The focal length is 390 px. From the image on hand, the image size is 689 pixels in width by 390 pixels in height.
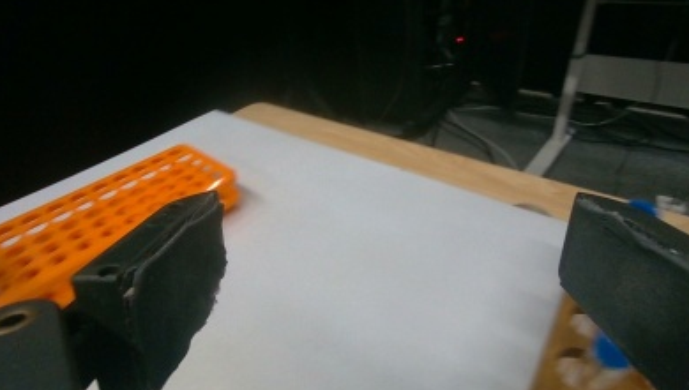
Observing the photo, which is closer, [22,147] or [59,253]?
[59,253]

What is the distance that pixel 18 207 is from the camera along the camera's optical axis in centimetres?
49.6

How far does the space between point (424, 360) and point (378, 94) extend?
1.481m

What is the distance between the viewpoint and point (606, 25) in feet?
4.990

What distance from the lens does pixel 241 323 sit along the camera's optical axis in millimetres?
321

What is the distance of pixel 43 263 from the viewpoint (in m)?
0.334

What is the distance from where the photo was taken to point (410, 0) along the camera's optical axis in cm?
139.6

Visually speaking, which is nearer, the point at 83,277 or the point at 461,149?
the point at 83,277

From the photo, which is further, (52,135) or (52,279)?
(52,135)

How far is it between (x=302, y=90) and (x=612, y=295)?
1.746 meters

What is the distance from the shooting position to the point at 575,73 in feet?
4.692

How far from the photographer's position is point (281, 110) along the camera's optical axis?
28.31 inches

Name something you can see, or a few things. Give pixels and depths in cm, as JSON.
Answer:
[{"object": "table", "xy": [377, 269], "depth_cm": 35.4}]

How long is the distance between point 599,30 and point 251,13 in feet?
4.646

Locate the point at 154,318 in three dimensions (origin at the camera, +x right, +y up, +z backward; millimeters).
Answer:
(-32, -21, -66)

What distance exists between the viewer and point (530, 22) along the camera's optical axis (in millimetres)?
1395

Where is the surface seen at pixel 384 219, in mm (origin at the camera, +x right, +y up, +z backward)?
(42, -26, -409)

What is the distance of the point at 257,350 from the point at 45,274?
0.628ft
